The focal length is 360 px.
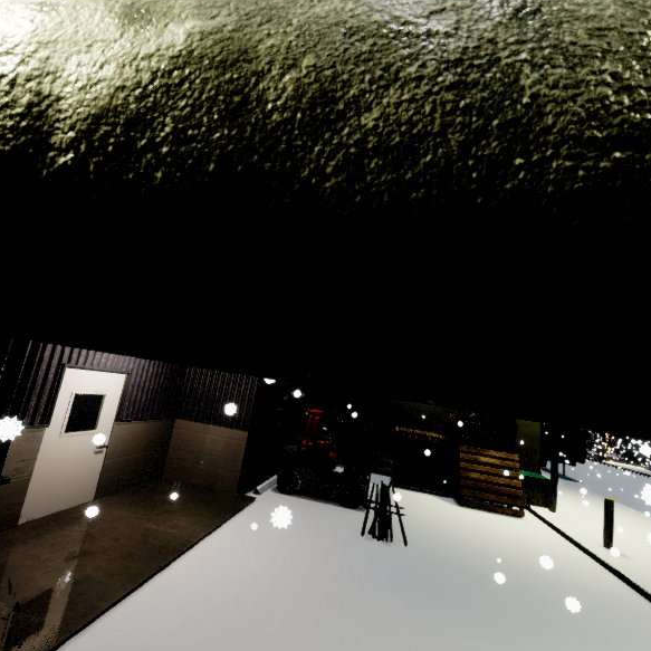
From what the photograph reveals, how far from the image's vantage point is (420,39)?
0.61 m

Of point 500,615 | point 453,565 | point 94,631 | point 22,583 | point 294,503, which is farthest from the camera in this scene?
point 294,503

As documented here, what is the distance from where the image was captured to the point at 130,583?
455 centimetres

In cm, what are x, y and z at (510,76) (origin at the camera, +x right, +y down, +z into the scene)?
(29, -39, 56)

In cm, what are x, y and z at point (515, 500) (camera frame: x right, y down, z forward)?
(599, 554, 1091)

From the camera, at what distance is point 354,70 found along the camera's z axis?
61 cm

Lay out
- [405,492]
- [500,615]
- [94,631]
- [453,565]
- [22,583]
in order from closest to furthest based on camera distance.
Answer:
[94,631]
[22,583]
[500,615]
[453,565]
[405,492]

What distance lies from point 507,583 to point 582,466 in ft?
119

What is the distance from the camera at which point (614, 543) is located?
9.11 m

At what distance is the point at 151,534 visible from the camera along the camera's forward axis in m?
5.97

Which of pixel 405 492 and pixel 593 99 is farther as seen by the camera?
pixel 405 492

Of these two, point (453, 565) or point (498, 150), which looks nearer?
point (498, 150)

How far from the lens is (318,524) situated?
7.73 metres

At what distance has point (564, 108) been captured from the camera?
54cm

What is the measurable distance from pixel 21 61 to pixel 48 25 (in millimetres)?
105

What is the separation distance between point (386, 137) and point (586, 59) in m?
0.32

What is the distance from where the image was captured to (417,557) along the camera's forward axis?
673 cm

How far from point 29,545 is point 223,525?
9.67ft

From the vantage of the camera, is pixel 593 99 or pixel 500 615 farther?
pixel 500 615

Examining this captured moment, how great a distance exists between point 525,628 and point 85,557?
6.25 m

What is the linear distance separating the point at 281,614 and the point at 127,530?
313cm

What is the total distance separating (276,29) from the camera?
665 millimetres

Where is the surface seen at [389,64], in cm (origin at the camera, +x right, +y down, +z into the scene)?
(11, -43, 60)
